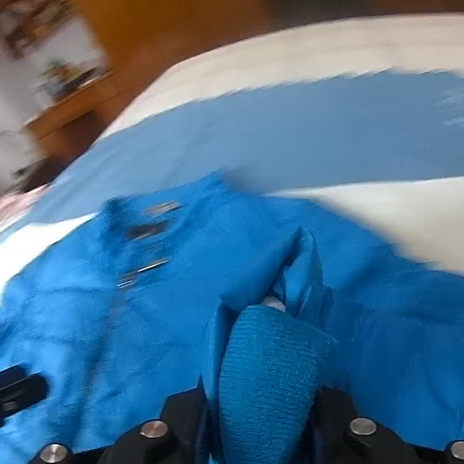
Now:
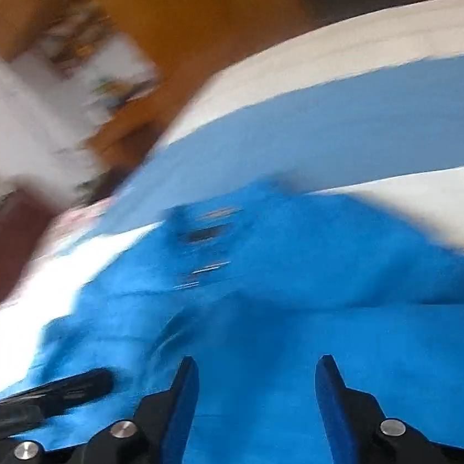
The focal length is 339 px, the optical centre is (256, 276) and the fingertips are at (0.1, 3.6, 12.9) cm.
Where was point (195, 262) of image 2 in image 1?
[132, 259]
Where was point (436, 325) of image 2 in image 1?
[401, 337]
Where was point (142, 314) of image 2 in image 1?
[72, 313]
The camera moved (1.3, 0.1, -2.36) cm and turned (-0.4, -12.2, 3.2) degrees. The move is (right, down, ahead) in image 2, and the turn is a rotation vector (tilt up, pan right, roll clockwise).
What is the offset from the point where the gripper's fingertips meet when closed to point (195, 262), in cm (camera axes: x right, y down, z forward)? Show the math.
Same point in image 1: (132, 259)
Lens distortion: too large to triangulate
Estimated depth ≈ 36.2 cm
Right of the camera = (x − centre x) × depth ÷ focal length = (195 − 256) × 36.2 ÷ 339 = -6.5 cm
Down from the camera = (y − centre y) × depth ÷ focal length = (262 − 276) × 36.2 ÷ 339 = -1.5 cm
Offset = (right, down, depth) − fingertips = (-6.5, -1.5, 36.2) − (0.1, 3.6, 12.9) = (-6.6, -5.1, 23.3) cm
Between the fingers? no
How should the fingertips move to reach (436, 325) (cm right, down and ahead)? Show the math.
Same point in image 1: (401, 337)
Lens distortion: too large to triangulate
Estimated depth ≈ 17.0 cm
Right of the camera ≈ 10.1 cm
Down from the camera ≈ 2.7 cm
Offset = (right, down, depth) − fingertips = (10.1, 2.7, 17.0) − (0.1, 3.6, 12.9) = (10.0, -0.9, 4.1) cm
Between the fingers? no
